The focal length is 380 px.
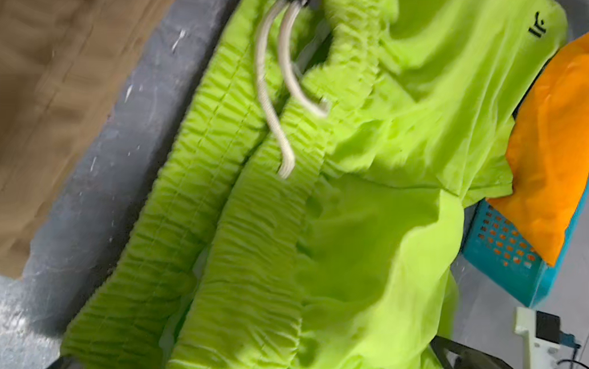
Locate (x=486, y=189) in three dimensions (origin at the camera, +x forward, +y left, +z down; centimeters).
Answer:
(52.5, -25.2, 0.5)

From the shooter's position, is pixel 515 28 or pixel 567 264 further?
pixel 567 264

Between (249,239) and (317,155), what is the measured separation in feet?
0.208

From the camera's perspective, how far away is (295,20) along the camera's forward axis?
0.190 metres

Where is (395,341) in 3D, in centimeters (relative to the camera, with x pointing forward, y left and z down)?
(27.8, -6.9, 10.1)

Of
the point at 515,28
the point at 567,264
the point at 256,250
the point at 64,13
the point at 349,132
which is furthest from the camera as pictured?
the point at 567,264

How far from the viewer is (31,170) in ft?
0.390

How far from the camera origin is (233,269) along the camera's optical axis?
0.576 ft

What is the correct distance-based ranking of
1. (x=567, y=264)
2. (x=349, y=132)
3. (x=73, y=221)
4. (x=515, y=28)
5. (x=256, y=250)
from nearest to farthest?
(x=73, y=221)
(x=256, y=250)
(x=349, y=132)
(x=515, y=28)
(x=567, y=264)

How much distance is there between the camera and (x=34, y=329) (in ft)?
0.507

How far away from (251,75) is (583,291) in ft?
2.763

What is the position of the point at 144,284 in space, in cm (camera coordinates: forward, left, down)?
(17.2, 6.8, 4.2)

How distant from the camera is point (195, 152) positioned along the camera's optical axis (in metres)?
0.178

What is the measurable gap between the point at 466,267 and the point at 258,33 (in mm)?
608

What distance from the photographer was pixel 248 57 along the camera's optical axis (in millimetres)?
181

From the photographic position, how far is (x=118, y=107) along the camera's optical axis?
15.1cm

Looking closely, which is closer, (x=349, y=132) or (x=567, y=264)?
(x=349, y=132)

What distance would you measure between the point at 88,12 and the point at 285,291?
5.32 inches

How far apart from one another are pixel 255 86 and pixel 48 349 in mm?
143

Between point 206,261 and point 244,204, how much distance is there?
32mm

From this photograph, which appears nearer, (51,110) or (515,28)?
(51,110)

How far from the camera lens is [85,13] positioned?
0.403 ft

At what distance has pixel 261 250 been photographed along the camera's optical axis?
18.7 centimetres
